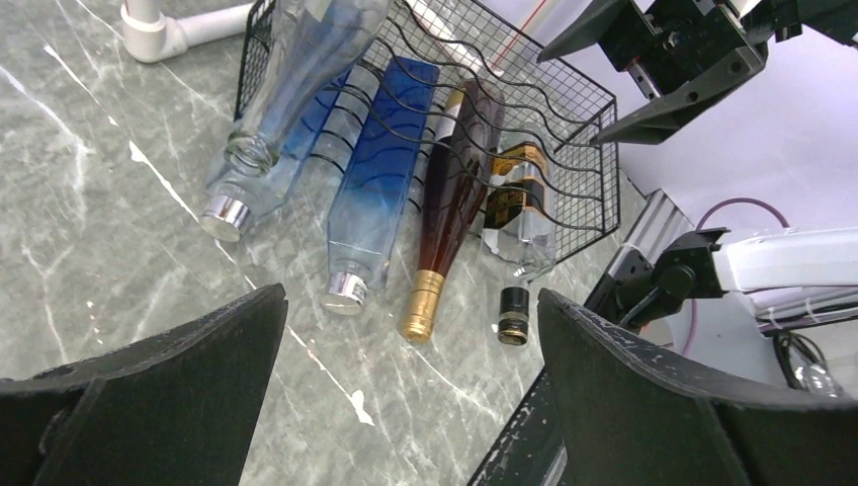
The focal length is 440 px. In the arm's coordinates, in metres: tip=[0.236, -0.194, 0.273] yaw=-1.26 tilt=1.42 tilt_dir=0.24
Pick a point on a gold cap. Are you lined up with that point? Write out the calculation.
Gold cap: pixel (418, 323)
Going straight down, the gripper lands at: (273, 408)
Offset right in the picture ≈ 0.104 m
Offset up in the picture ≈ 0.077 m
Picture right, in the arm's axes = (cos(yaw), sin(yaw)) = (cos(-1.26), sin(-1.26)) = (0.306, -0.952)
Picture up, in the arm's axes = (-sin(yaw), cos(yaw)) = (0.952, 0.306)
Move = offset right × picture right + offset up × picture up = 0.104 × (0.306, -0.952) + 0.077 × (0.952, 0.306) = (0.105, -0.075) m
Target = tip + move = (0.236, -0.194) + (0.105, -0.075) = (0.341, -0.269) m
Distance to move = √(0.105² + (-0.075)²) = 0.129 m
Lined up (within 0.02 m)? 0.129 ≥ 0.02, so no
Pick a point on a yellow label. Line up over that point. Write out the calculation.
Yellow label: pixel (525, 151)
Going straight down, the gripper lands at: (273, 408)
Offset right in the picture ≈ 0.220 m
Offset up in the picture ≈ 0.296 m
Picture right, in the arm's axes = (cos(yaw), sin(yaw)) = (cos(-1.26), sin(-1.26)) = (0.306, -0.952)
Picture up, in the arm's axes = (-sin(yaw), cos(yaw)) = (0.952, 0.306)
Move = offset right × picture right + offset up × picture up = 0.220 × (0.306, -0.952) + 0.296 × (0.952, 0.306) = (0.349, -0.119) m
Target = tip + move = (0.236, -0.194) + (0.349, -0.119) = (0.585, -0.313) m
Distance to move = √(0.349² + (-0.119)²) = 0.369 m
Lined up before moving (within 0.02 m)? 0.369 ≥ 0.02, so no
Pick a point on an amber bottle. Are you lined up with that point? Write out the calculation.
Amber bottle: pixel (454, 192)
Going straight down, the gripper lands at: (273, 408)
Offset right in the picture ≈ 0.134 m
Offset up in the picture ≈ 0.217 m
Picture right, in the arm's axes = (cos(yaw), sin(yaw)) = (cos(-1.26), sin(-1.26)) = (0.306, -0.952)
Picture up, in the arm's axes = (-sin(yaw), cos(yaw)) = (0.952, 0.306)
Move = offset right × picture right + offset up × picture up = 0.134 × (0.306, -0.952) + 0.217 × (0.952, 0.306) = (0.248, -0.061) m
Target = tip + move = (0.236, -0.194) + (0.248, -0.061) = (0.484, -0.255) m
Distance to move = √(0.248² + (-0.061)²) = 0.255 m
Lined up (within 0.02 m)? 0.255 ≥ 0.02, so no
